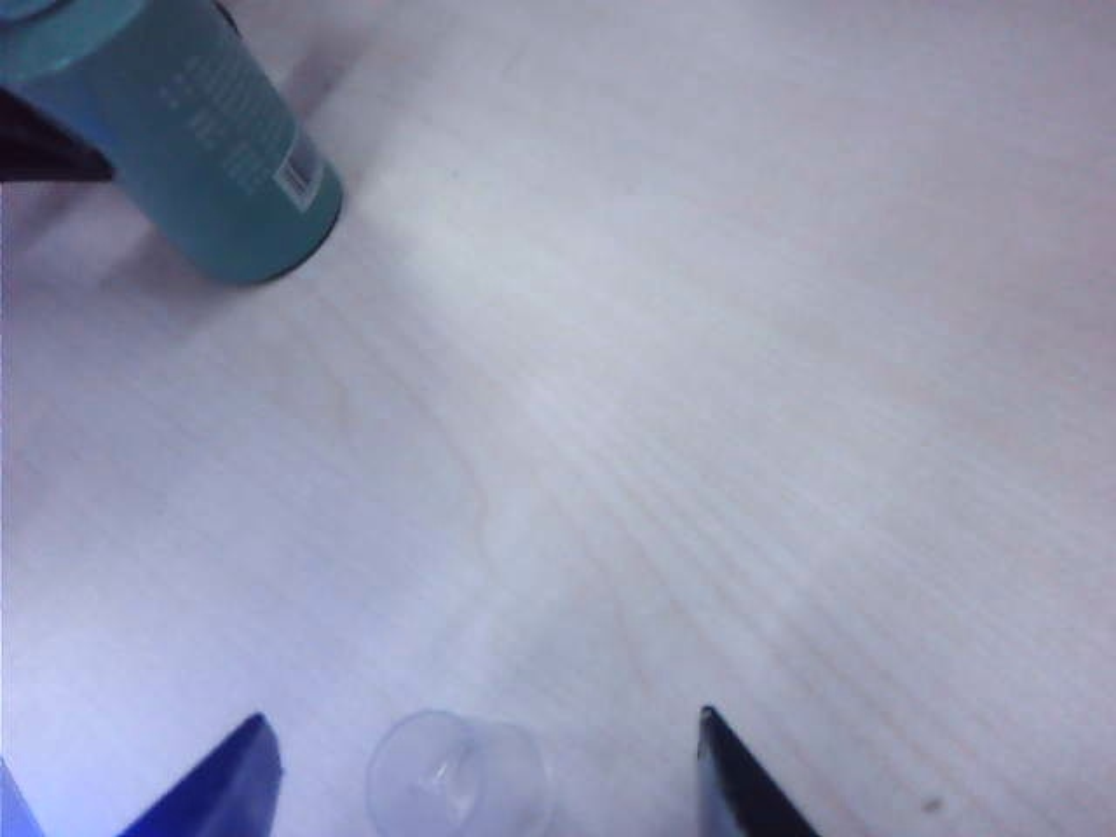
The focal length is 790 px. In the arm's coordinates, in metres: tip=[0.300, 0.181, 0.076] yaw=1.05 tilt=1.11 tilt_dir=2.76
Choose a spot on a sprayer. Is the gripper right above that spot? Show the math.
Sprayer: pixel (211, 149)
Spot straight below the gripper: (595, 776)
Offset right in the picture ≈ -0.075 m
Offset up in the picture ≈ 0.123 m
Picture right, in the arm's axes = (cos(yaw), sin(yaw)) = (cos(1.05), sin(1.05)) = (0.498, 0.867)
Picture up, in the arm's axes = (-sin(yaw), cos(yaw)) = (-0.867, 0.498)
Move = offset right × picture right + offset up × picture up = -0.075 × (0.498, 0.867) + 0.123 × (-0.867, 0.498) = (-0.144, -0.004) m
Goal = tip + move = (0.300, 0.181) + (-0.144, -0.004) = (0.156, 0.177) m
Distance to move = √((-0.144)² + (-0.004)²) = 0.144 m
Lined up (within 0.02 m)? 0.144 ≥ 0.02, so no
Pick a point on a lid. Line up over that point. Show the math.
Lid: pixel (455, 775)
Spot straight below the gripper: (595, 776)
Offset right in the picture ≈ -0.026 m
Offset up in the picture ≈ 0.000 m
Picture right, in the arm's axes = (cos(yaw), sin(yaw)) = (cos(1.05), sin(1.05)) = (0.498, 0.867)
Picture up, in the arm's axes = (-sin(yaw), cos(yaw)) = (-0.867, 0.498)
Move = offset right × picture right + offset up × picture up = -0.026 × (0.498, 0.867) + 0.000 × (-0.867, 0.498) = (-0.013, -0.023) m
Goal = tip + move = (0.300, 0.181) + (-0.013, -0.023) = (0.287, 0.158) m
Distance to move = √((-0.013)² + (-0.023)²) = 0.026 m
Lined up before moving (within 0.02 m)? 0.026 ≥ 0.02, so no
